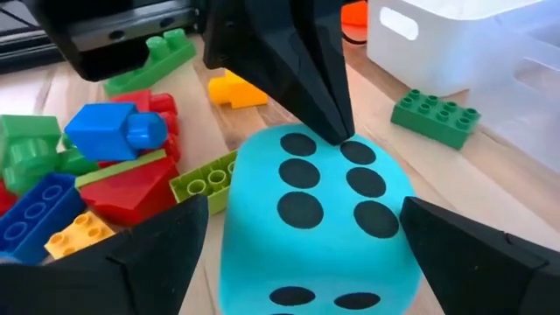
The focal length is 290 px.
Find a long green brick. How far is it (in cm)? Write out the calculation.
Location: (206, 180)
Edge pixels: (202, 166), (222, 210)
Span in pixels = √((222 − 202)² + (210 − 166)²) = 48 px
Physical span ≈ 3.6 cm
Distance = focal length × physical span ÷ span in pixels = 290 × 3.6 ÷ 48 = 21.8 cm
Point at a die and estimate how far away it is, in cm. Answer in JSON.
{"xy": [318, 257], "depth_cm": 9.5}
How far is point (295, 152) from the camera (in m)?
0.129
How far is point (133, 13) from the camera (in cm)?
10.8
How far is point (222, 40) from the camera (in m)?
0.124
